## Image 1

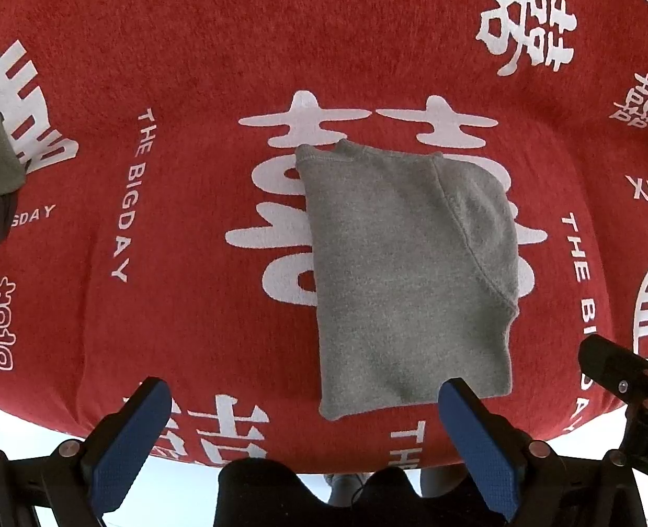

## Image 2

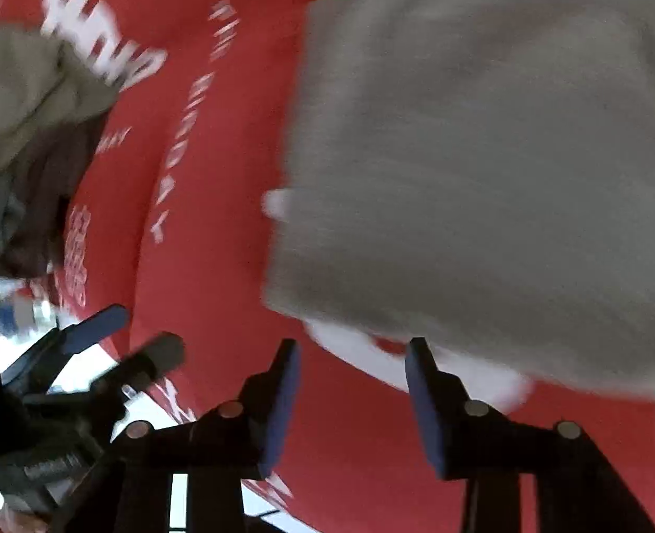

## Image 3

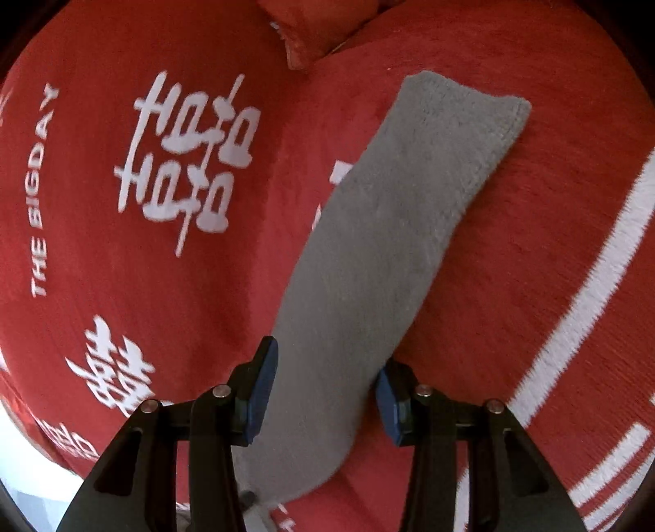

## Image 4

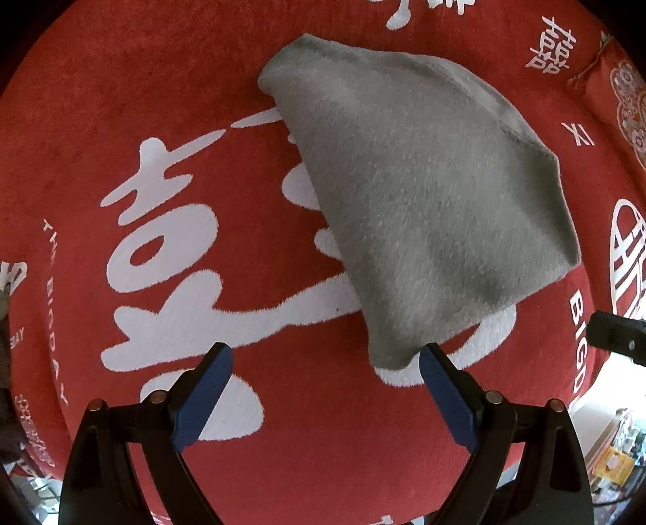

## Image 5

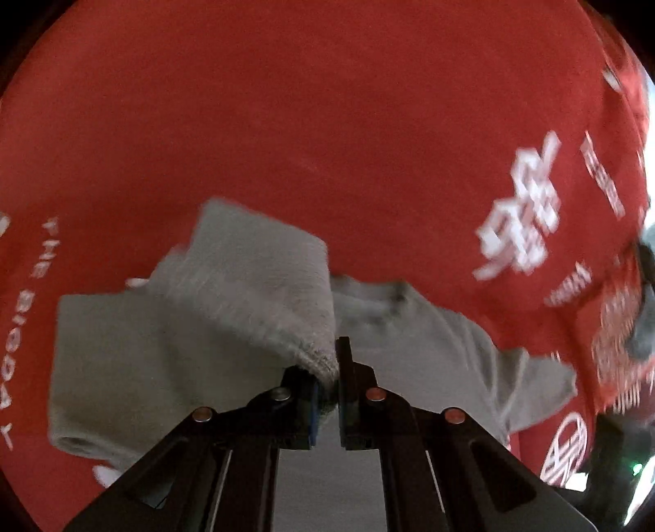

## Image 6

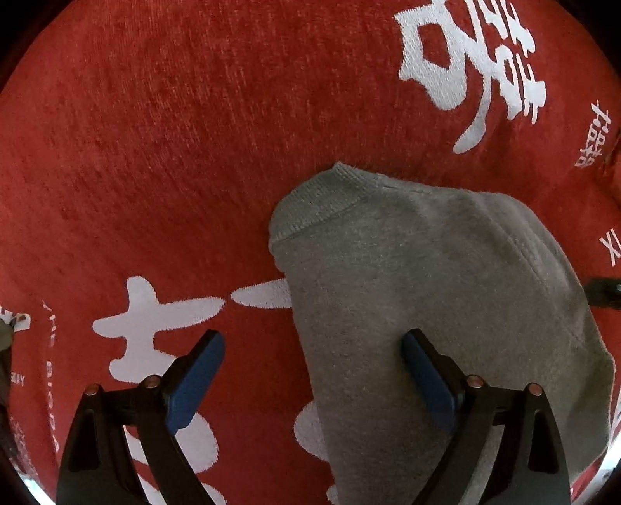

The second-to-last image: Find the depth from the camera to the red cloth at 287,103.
~12.7 cm.
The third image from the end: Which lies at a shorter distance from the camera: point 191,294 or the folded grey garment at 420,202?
The folded grey garment at 420,202.
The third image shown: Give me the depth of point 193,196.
~25.3 cm.
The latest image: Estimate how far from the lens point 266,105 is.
~10.6 cm.
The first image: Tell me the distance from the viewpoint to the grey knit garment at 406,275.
~29.9 cm.
